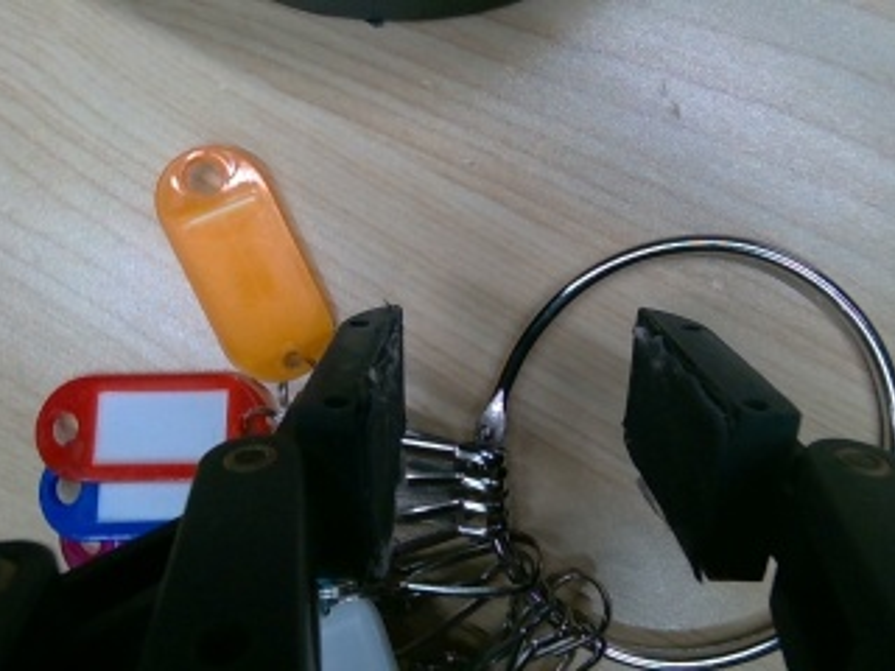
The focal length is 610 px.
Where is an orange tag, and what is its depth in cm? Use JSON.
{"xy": [244, 264], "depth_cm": 11.7}
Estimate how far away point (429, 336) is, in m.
0.123
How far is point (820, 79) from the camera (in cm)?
11.5
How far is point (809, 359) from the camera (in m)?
0.122
